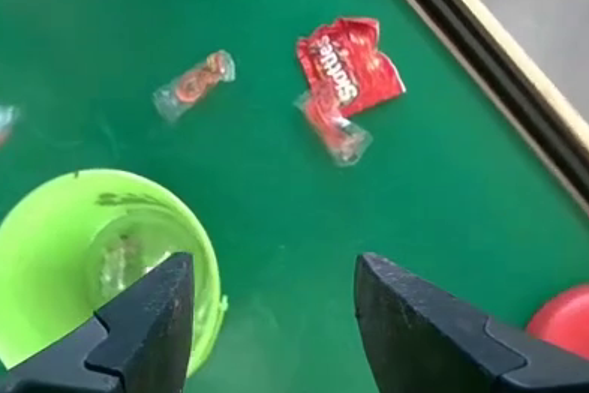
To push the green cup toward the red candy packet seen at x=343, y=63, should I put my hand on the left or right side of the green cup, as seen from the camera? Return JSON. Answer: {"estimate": "left"}
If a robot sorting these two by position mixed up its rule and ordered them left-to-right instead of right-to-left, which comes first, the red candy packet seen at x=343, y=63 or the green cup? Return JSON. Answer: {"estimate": "the green cup"}
